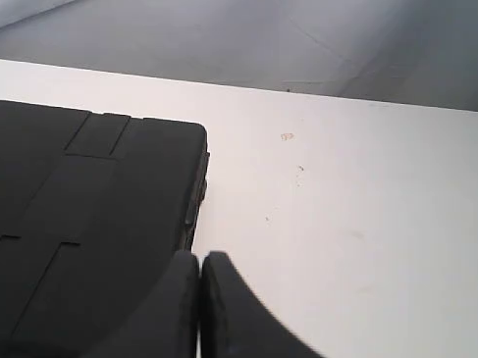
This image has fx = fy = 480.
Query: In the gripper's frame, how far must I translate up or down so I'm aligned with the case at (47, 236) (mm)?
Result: 66 millimeters down
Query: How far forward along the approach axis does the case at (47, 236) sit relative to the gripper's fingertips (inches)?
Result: Roughly 6.6 inches
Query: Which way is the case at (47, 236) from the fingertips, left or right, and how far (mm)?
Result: 90 millimeters to the left
